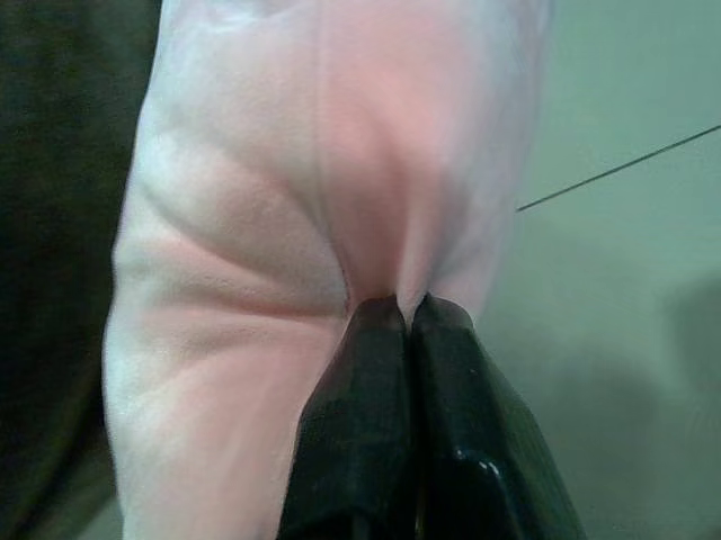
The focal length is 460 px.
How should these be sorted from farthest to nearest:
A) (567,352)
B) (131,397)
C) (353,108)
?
1. (567,352)
2. (131,397)
3. (353,108)

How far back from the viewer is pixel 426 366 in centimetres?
7.0

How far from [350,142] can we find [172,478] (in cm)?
7.8

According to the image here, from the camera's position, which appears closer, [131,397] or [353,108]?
[353,108]

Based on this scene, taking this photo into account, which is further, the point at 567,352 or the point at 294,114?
the point at 567,352

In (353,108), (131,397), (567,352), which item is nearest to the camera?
(353,108)

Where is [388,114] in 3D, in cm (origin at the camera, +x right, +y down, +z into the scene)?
(0.5, -3.0, 8.8)

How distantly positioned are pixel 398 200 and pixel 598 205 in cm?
39.3

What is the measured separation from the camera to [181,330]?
109 mm

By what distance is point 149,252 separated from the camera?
0.114 metres

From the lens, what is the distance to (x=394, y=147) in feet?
0.290

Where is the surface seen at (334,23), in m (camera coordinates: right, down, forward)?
(-0.006, -0.049, 0.091)

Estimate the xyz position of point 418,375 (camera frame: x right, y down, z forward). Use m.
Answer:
(0.009, 0.016, 0.071)

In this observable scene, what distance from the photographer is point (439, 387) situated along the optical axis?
2.52 inches

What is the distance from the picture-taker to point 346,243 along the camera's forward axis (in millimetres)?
95

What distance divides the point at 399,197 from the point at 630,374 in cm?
39.1

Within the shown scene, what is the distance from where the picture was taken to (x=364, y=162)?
0.292 feet

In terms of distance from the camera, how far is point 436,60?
92mm

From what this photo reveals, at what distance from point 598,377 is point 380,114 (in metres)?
0.386

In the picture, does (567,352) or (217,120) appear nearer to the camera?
(217,120)

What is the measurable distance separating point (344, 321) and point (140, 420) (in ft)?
0.176

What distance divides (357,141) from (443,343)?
0.042m

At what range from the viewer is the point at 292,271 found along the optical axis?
0.100 meters
